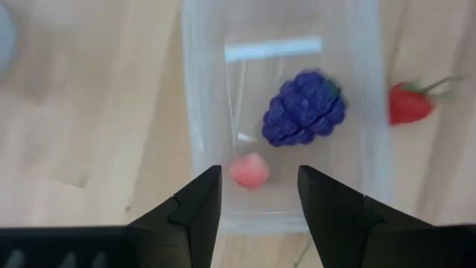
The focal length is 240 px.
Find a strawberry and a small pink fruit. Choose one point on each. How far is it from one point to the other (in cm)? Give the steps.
Strawberry: at (409, 104), depth ≈ 16.9 cm
Small pink fruit: at (249, 170), depth ≈ 18.0 cm
Gap across the image ≈ 12.3 cm
Depth gap = 18.0 − 16.9 = 1.1 cm
Straight-line distance = √(gap across the image² + depth gap²) = √(12.3² + 1.1²) = 12.3 cm
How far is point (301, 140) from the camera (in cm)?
17.2
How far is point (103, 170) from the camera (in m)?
0.222
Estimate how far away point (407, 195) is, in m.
0.195
